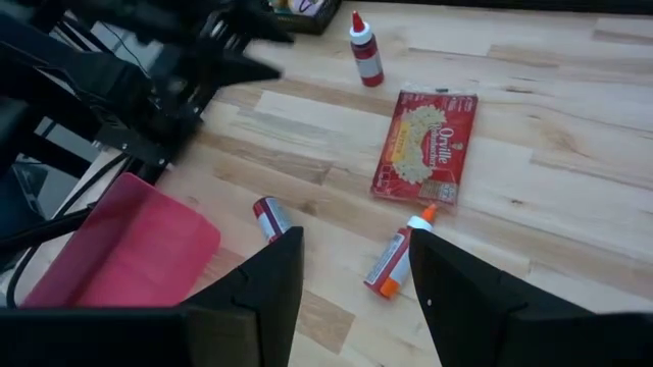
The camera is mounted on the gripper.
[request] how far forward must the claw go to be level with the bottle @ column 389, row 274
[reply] Looks like 7.9 inches.
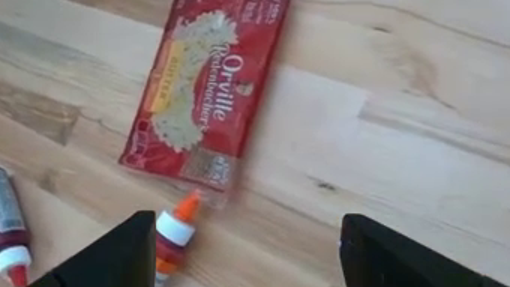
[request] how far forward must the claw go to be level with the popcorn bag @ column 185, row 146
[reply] Looks like 10.1 inches.
